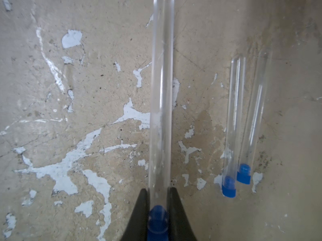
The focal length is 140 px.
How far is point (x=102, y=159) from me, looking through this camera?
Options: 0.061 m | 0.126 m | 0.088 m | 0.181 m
0.126 m
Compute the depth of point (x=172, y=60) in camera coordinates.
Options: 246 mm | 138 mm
138 mm
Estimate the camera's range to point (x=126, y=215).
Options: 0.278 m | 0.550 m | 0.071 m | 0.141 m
0.141 m
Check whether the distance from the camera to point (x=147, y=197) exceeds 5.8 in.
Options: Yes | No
No
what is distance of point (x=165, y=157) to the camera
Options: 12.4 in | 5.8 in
5.8 in
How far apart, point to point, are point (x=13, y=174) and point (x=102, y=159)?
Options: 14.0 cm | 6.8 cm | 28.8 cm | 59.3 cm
6.8 cm
